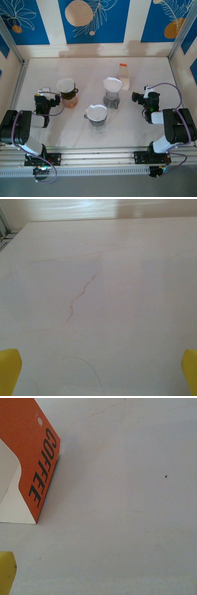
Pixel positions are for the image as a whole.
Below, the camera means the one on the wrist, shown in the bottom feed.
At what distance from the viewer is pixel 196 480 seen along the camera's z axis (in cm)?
19.0

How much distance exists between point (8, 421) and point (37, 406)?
0.06 metres

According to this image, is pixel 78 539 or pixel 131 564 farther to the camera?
pixel 78 539

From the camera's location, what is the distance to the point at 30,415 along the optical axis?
192 mm

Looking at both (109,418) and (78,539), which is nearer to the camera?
(78,539)

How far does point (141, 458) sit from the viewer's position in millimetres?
222

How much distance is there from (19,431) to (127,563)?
0.489 ft

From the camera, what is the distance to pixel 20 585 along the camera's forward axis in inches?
6.02

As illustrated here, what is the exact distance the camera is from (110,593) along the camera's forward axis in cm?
13.9

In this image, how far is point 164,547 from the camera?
0.15 m

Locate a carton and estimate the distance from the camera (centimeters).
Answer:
[25, 462], 17.0 centimeters

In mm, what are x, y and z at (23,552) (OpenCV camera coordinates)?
(-68, 50, 170)

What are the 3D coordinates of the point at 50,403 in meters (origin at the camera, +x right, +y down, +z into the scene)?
(-0.088, -0.172, 0.343)

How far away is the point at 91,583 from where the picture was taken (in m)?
0.15

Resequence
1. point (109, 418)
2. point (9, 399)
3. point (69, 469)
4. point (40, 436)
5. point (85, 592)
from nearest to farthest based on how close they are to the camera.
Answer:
point (85, 592)
point (9, 399)
point (40, 436)
point (69, 469)
point (109, 418)

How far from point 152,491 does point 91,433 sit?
13.1 centimetres

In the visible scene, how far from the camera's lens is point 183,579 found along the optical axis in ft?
0.45

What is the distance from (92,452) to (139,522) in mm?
116
